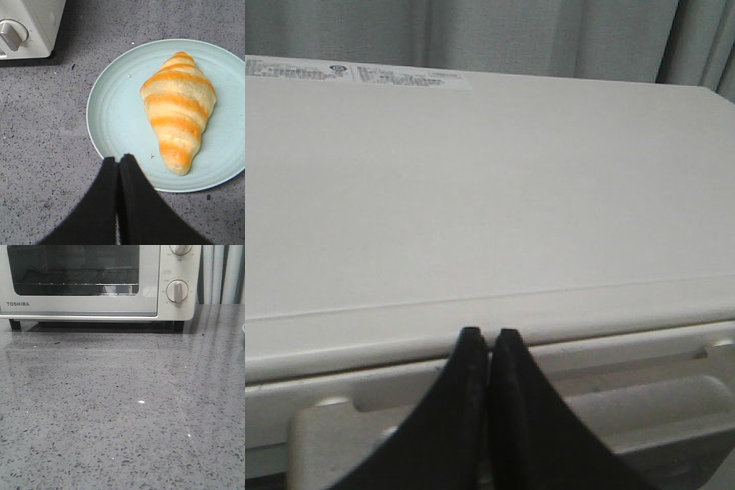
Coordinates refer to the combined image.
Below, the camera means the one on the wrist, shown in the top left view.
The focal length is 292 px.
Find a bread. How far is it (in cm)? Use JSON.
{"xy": [179, 107], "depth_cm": 30.3}
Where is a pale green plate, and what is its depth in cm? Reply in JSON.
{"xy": [120, 116], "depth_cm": 35.7}
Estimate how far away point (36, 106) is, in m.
0.39
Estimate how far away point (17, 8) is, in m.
0.33
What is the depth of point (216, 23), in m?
0.42
